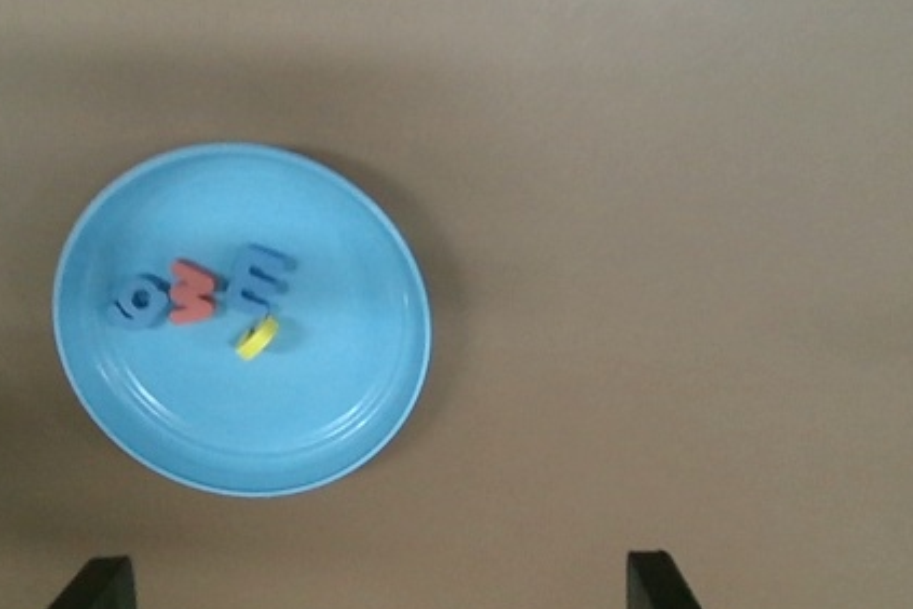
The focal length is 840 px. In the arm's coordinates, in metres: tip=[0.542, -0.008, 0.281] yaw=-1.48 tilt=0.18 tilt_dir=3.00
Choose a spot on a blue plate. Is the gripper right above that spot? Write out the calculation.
Blue plate: pixel (288, 420)
Spot straight below the gripper: (435, 214)
Error right in the image ≈ -0.084 m
Error up in the image ≈ -0.118 m
Image right, in the arm's axes = (cos(yaw), sin(yaw)) = (cos(-1.48), sin(-1.48)) = (0.091, -0.996)
Image up, in the arm's axes = (-sin(yaw), cos(yaw)) = (0.996, 0.091)
Move = error right · image right + error up · image up = -0.084 · (0.091, -0.996) + (-0.118) · (0.996, 0.091) = (-0.125, 0.073) m
Target = tip + move = (0.542, -0.008) + (-0.125, 0.073) = (0.417, 0.065) m
Distance to move = √((-0.125)² + 0.073²) = 0.145 m
Lined up (within 0.02 m)? 0.145 ≥ 0.02, so no
